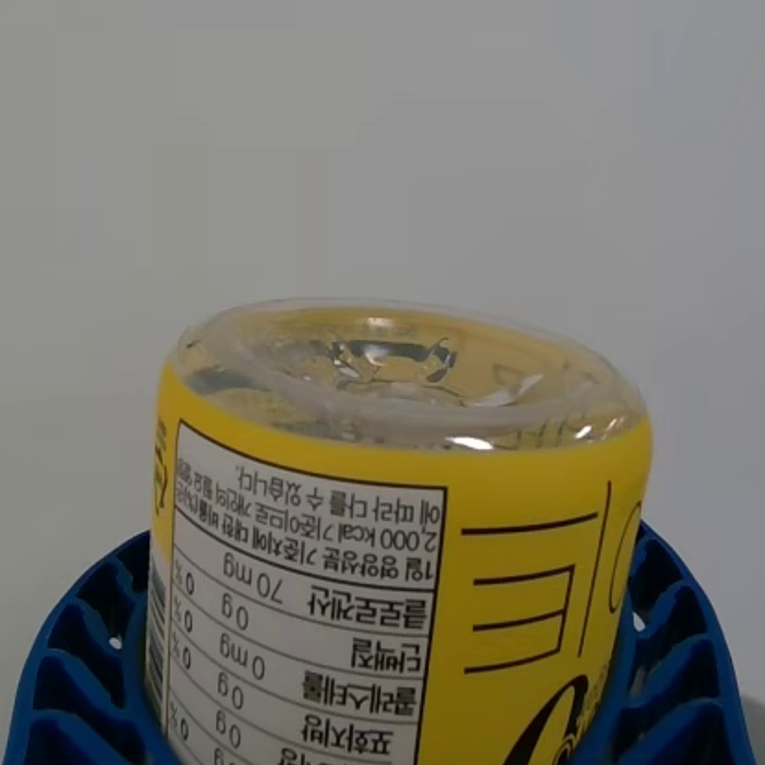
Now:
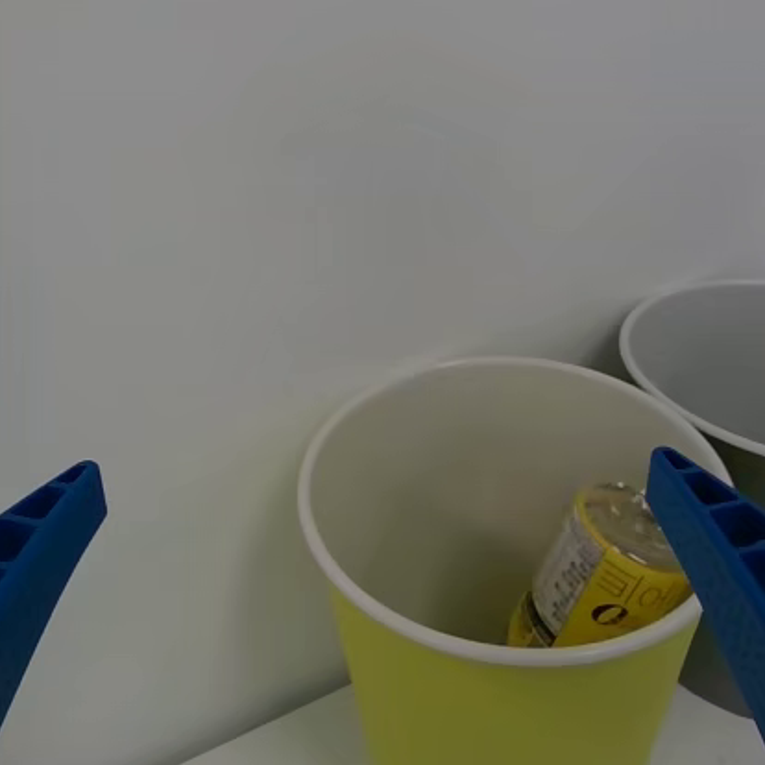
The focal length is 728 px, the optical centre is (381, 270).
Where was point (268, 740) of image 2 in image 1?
out of view
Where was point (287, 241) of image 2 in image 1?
out of view
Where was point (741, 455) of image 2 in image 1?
out of view
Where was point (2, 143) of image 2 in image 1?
out of view
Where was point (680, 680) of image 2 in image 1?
out of view
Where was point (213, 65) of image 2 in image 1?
out of view
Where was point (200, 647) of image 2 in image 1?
out of view
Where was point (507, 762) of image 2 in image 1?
out of view
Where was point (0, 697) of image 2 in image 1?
on the gripper
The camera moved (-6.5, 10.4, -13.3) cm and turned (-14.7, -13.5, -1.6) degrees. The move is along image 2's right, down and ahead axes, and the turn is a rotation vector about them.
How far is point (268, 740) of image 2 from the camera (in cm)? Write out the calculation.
Match in image 1: out of view, so can't triangulate
Depth ≈ 47.3 cm
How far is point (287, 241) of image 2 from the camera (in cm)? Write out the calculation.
Match in image 1: out of view, so can't triangulate
Depth ≈ 37.5 cm
